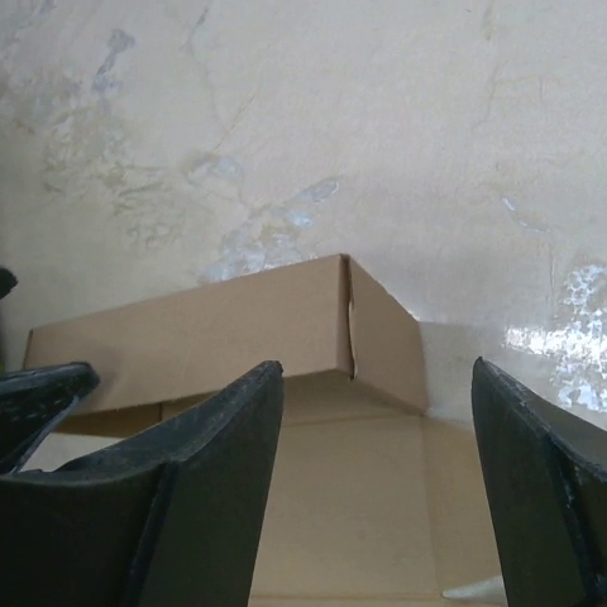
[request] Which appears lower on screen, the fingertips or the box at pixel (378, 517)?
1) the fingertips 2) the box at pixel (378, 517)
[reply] 2
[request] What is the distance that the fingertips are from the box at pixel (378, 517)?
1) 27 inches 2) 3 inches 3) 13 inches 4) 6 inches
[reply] 4
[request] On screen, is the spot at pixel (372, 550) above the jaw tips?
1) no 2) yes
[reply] 1
